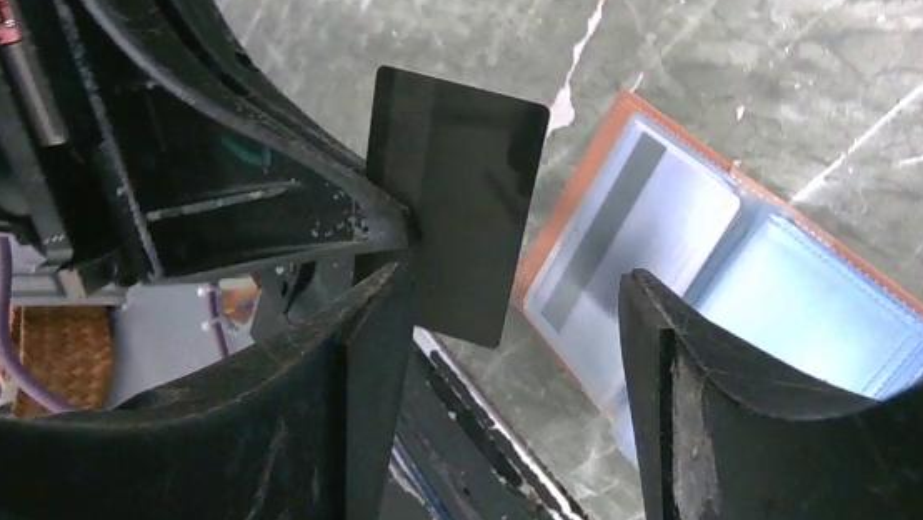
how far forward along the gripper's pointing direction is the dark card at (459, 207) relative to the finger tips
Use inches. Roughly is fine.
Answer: 2
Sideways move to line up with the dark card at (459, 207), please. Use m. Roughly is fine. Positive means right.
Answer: -0.02
